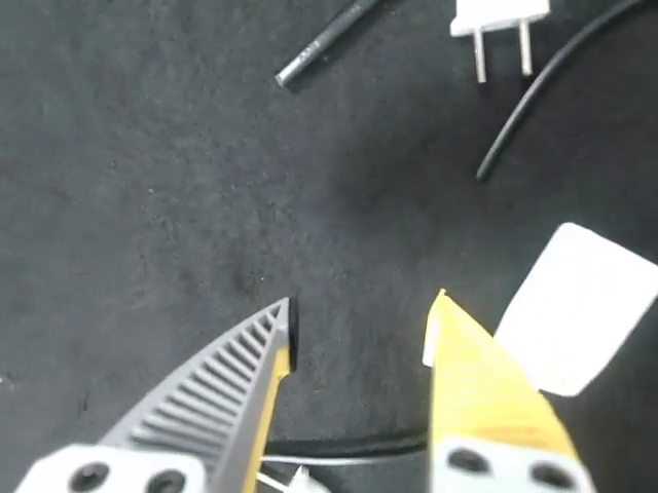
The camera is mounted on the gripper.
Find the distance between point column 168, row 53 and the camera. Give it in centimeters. Point column 168, row 53 sits 14.7 centimeters from the camera.
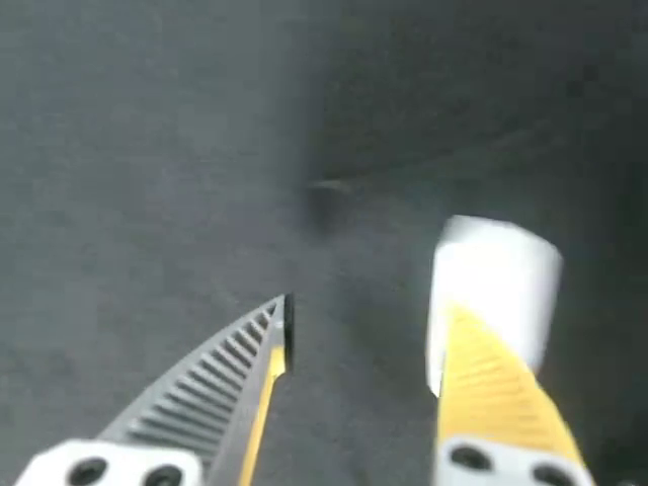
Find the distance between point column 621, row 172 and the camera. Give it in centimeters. Point column 621, row 172 sits 11.9 centimeters from the camera.
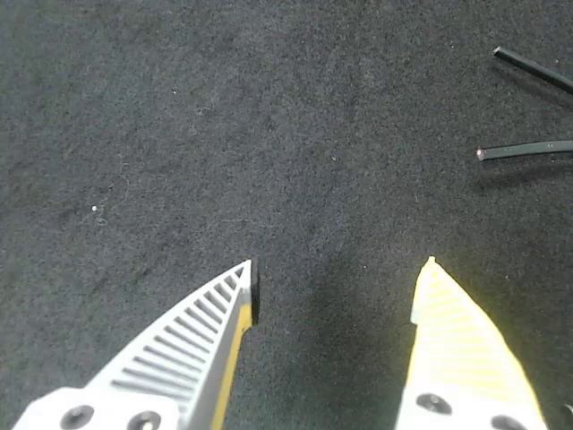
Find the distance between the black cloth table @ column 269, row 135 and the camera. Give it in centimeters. The black cloth table @ column 269, row 135 sits 18.1 centimeters from the camera.
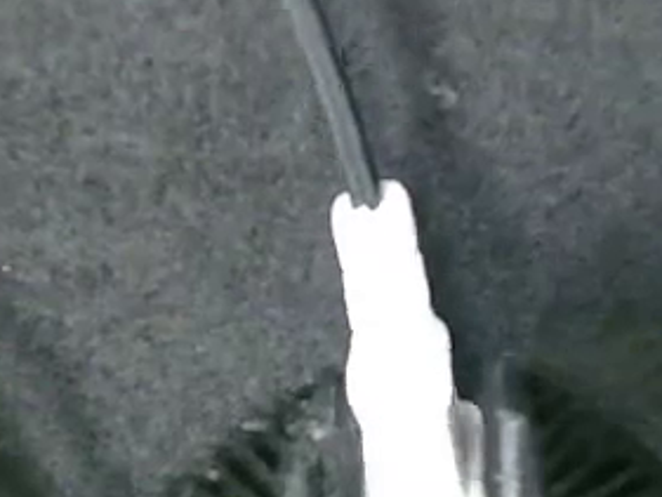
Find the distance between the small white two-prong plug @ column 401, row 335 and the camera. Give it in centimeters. The small white two-prong plug @ column 401, row 335 sits 11.0 centimeters from the camera.
